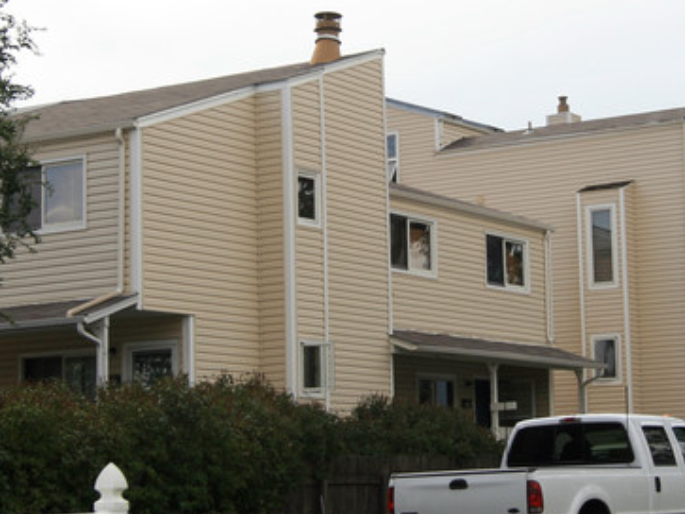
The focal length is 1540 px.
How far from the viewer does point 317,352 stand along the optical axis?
26160 millimetres

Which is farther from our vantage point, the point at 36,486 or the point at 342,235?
the point at 342,235

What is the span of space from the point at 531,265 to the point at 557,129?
7199 millimetres

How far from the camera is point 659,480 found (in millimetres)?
18012

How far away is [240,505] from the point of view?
58.4 feet

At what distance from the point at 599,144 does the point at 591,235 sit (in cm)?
242

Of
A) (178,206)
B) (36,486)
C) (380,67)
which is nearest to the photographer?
(36,486)

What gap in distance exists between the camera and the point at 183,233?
24.4 meters

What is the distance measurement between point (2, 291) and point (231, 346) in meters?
3.75

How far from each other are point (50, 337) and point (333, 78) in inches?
267

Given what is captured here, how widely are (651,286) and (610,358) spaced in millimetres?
1975

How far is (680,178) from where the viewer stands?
36505 millimetres

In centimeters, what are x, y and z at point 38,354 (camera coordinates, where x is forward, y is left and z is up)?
(2535, 499, -160)

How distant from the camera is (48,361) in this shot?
2548cm

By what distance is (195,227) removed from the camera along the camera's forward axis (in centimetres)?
2465

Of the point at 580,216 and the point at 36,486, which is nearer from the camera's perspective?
the point at 36,486

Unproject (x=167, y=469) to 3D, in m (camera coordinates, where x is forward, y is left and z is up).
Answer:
(16.58, 1.89, -2.28)

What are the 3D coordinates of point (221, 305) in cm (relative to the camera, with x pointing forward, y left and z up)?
(2502, 196, -78)

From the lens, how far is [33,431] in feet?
49.4

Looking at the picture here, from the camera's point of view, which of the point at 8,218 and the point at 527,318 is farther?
the point at 527,318

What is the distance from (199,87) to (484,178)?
13336mm

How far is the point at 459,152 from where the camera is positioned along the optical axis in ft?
132

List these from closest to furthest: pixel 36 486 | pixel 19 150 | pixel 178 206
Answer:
pixel 36 486, pixel 19 150, pixel 178 206
